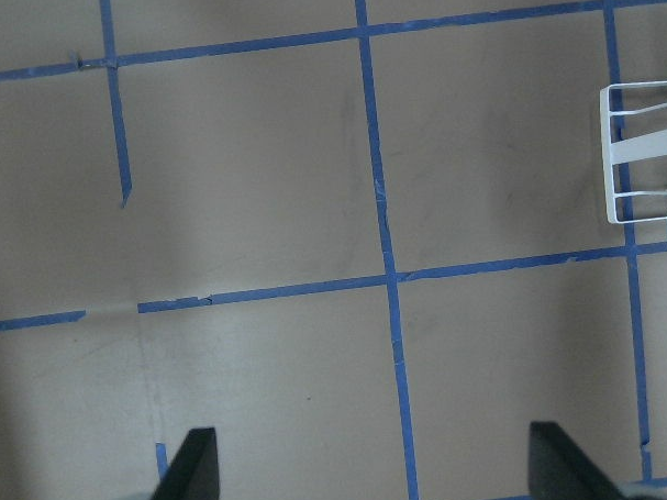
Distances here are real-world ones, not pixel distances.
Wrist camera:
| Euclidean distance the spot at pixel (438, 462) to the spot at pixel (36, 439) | 0.40 m. |
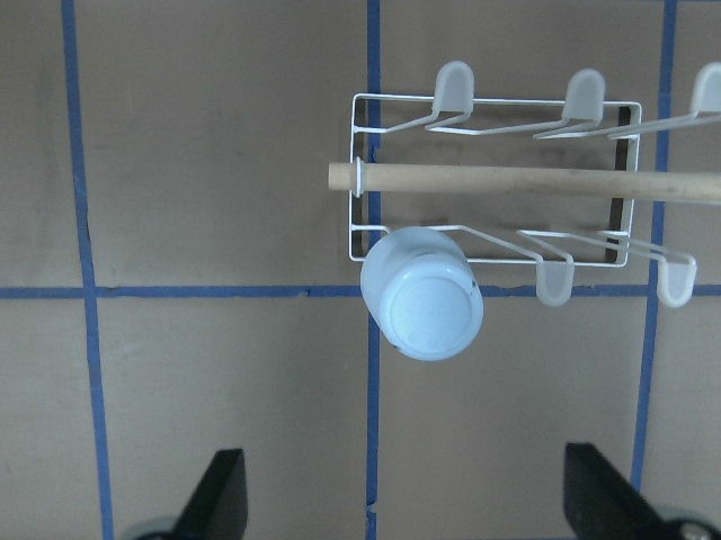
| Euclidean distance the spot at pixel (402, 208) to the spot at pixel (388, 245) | 0.11 m. |
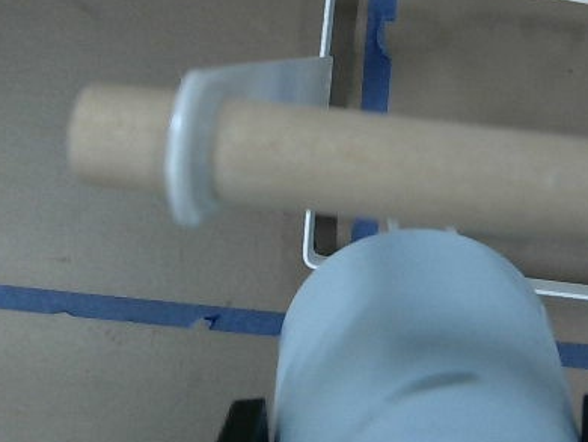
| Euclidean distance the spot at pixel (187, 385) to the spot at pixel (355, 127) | 0.23 m. |
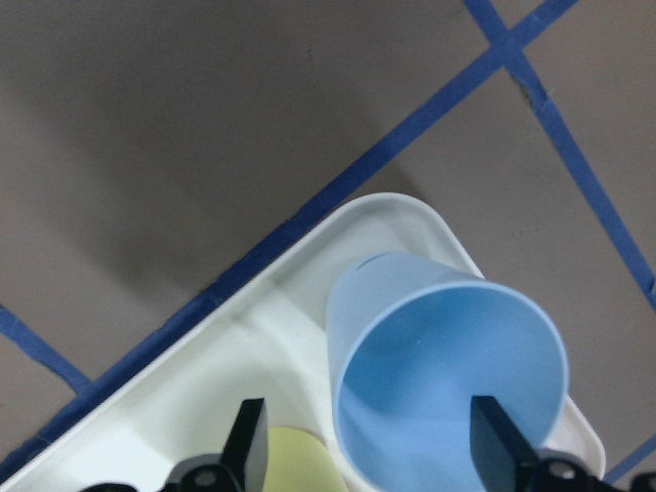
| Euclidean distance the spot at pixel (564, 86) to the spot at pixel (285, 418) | 0.20 m. |
